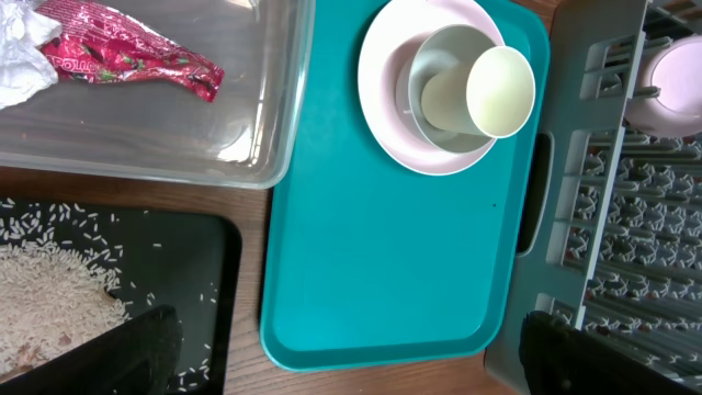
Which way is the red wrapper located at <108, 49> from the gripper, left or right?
Left.
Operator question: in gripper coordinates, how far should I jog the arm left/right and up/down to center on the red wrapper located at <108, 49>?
Left: 170mm, then up: 57mm.
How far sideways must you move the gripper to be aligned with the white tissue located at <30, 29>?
Left: 193mm.
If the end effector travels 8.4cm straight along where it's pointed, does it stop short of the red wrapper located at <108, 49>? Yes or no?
Yes.
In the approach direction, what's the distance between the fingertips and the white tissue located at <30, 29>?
Roughly 164mm.
